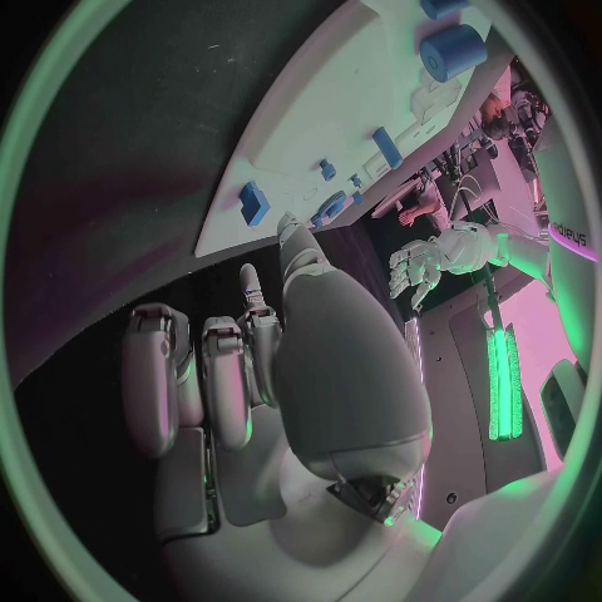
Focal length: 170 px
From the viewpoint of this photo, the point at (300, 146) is 0.107 m away.
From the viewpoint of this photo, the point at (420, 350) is 2.004 m away.
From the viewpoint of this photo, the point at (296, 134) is 0.094 m away.
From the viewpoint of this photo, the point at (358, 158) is 0.179 m away.
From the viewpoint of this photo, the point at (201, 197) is 0.110 m away.
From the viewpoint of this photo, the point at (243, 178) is 0.117 m away.
